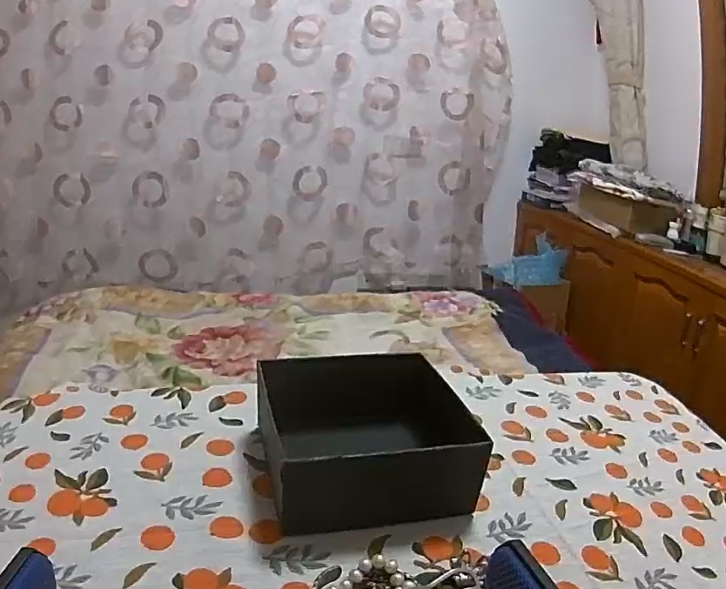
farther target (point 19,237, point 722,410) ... point 19,237
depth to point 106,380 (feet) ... 3.2
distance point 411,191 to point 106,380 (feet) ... 5.3
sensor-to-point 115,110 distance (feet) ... 6.2
